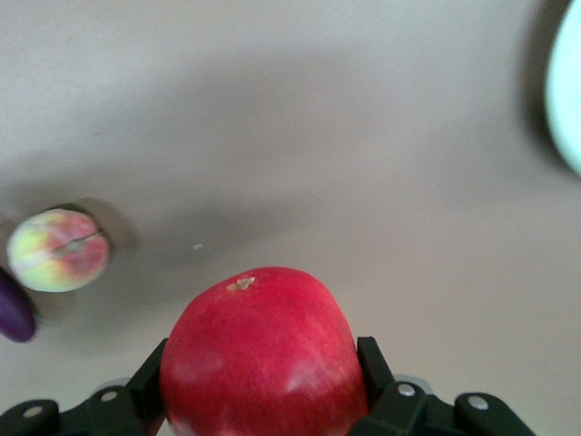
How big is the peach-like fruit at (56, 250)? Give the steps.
Actual size ~ 7.7 cm
Opposite edges: (34, 216), (80, 286)
Size in pixels = sqrt((80 - 34)**2 + (286 - 216)**2) = 84 px
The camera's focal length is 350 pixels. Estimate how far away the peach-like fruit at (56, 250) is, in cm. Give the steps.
Distance = focal length * actual size / size in pixels = 350 * 7.7 / 84 = 32.1 cm
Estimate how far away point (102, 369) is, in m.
0.473
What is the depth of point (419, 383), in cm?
43.8
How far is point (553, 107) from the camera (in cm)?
25.8
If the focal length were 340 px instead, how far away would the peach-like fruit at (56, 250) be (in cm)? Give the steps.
Distance = focal length * actual size / size in pixels = 340 * 7.7 / 84 = 31.2 cm
